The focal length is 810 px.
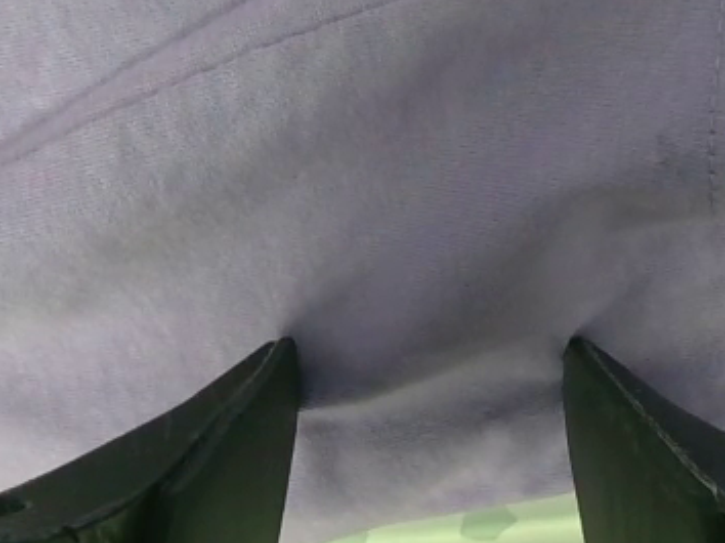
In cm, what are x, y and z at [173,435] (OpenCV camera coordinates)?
(-2.3, 2.0, 10.0)

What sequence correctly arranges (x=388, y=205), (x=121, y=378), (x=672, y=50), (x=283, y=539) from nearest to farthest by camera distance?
1. (x=672, y=50)
2. (x=388, y=205)
3. (x=121, y=378)
4. (x=283, y=539)

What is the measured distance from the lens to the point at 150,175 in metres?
0.131

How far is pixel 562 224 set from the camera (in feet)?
0.421

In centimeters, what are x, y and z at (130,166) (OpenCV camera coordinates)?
(-3.7, -1.7, 13.1)

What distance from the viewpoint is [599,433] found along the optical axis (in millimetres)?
116

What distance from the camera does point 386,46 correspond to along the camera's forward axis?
4.57 inches

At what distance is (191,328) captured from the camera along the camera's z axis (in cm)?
15.4

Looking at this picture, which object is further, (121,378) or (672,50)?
(121,378)

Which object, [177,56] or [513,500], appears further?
[513,500]

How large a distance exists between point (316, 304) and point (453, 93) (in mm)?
47

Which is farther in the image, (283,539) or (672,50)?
(283,539)

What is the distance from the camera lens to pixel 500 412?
0.514 ft

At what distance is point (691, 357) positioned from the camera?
0.465 ft

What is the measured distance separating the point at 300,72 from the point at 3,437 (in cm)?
10.5

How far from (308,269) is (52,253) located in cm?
4.3

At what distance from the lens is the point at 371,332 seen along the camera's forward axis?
146 millimetres

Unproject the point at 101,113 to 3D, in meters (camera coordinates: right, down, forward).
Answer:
(-0.041, -0.025, 0.130)

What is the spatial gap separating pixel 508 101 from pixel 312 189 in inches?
1.38

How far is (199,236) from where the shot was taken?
141 millimetres

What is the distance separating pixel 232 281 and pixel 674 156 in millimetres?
78

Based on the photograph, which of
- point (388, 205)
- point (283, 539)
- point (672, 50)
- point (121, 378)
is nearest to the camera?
point (672, 50)

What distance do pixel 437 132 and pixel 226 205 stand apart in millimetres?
37
